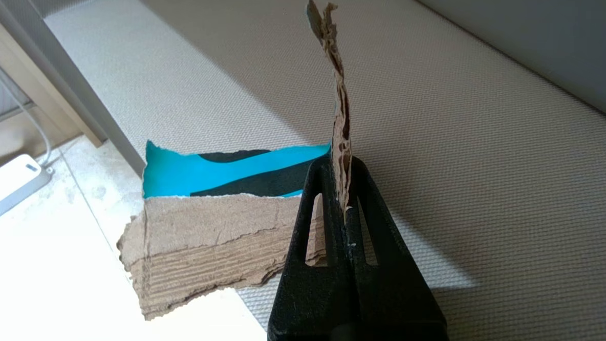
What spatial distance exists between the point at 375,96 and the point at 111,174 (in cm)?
70.8

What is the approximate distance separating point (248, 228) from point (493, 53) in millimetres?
152

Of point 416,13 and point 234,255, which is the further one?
point 416,13

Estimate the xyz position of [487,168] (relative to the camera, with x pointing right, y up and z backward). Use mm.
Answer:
(73, 1, -128)

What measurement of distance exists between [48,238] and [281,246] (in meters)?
0.71

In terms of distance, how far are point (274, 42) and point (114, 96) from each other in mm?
94

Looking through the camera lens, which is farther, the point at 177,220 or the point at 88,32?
the point at 88,32

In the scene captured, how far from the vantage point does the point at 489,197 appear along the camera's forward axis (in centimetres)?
12.1

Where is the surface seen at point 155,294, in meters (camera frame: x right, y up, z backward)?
(-0.054, -0.045, -0.120)

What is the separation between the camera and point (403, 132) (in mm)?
144

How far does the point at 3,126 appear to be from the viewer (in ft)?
2.31

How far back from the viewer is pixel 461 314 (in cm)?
10.2

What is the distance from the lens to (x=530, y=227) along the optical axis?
0.370ft

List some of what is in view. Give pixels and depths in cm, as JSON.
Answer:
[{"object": "scrap", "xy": [210, 225], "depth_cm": 12.9}]

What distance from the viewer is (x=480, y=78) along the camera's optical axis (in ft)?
0.52

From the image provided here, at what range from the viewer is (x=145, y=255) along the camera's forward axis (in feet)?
0.41

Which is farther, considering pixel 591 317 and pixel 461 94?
pixel 461 94

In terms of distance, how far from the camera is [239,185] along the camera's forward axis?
0.451ft
